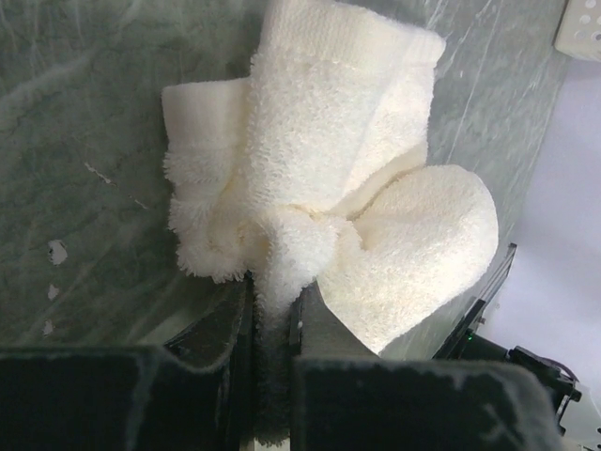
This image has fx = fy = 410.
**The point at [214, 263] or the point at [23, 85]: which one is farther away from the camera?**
the point at [214, 263]

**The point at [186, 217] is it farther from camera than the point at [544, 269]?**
no

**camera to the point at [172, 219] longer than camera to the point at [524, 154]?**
no

